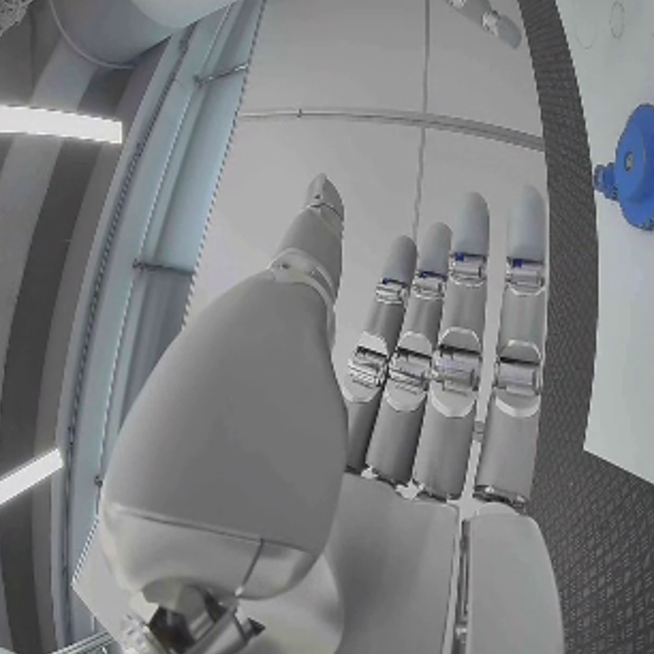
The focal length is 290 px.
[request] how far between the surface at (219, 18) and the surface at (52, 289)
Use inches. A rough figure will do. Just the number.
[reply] 78
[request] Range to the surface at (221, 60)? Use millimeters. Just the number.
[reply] 1645
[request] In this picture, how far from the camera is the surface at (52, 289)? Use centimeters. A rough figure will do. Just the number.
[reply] 128
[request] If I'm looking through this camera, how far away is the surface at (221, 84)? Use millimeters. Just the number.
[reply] 1622
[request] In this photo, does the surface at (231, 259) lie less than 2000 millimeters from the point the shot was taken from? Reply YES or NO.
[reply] YES.
